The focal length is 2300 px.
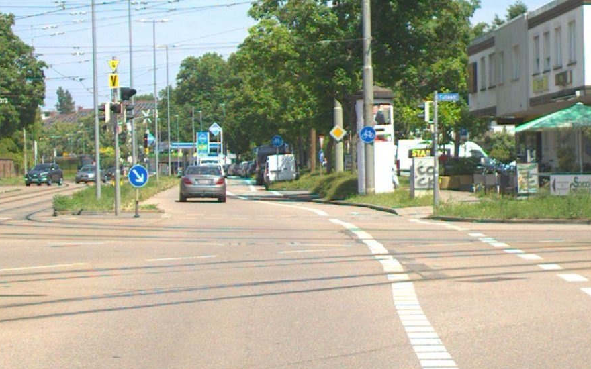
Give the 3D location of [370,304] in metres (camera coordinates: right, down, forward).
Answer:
(0.77, 1.23, 23.58)

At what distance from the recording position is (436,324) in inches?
827

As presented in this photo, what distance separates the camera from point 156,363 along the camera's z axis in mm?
17206

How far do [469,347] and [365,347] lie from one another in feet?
2.77

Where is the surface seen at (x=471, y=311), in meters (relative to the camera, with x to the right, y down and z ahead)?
(1.73, 1.24, 22.69)

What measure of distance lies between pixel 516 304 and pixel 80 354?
680 cm

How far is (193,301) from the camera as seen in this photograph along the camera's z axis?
24.6 m

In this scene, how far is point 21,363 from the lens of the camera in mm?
17191

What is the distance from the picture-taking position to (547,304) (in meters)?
23.3

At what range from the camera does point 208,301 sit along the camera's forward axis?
2455 centimetres

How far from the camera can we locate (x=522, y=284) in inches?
1059

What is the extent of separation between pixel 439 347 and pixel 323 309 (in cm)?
486

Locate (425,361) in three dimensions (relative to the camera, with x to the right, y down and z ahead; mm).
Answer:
(973, 1313, 17197)

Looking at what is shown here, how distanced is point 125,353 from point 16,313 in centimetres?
510

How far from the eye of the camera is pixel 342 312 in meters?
22.7

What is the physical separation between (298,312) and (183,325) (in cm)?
202

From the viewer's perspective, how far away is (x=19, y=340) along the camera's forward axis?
19321 mm
